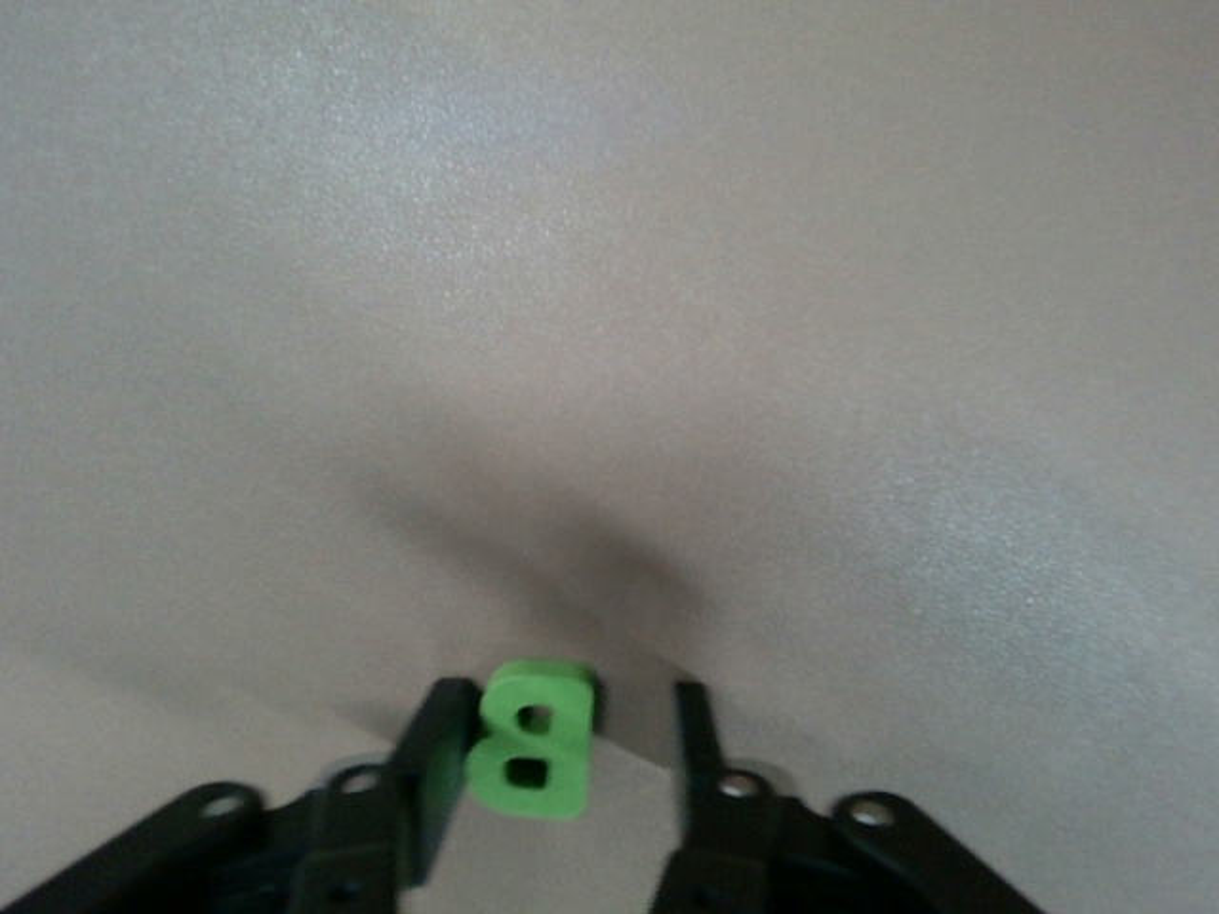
I need the width of the small green letter located at (526, 770). Give it in centimeters. Answer in JSON.
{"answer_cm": 2.1}
Depth reading at the small green letter located at (526, 770) (centimeters)? Answer in JSON.
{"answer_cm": 15.3}
Estimate the physical length of the small green letter located at (526, 770) from the picture. Give it in centimeters. Answer in JSON.
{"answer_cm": 3.2}
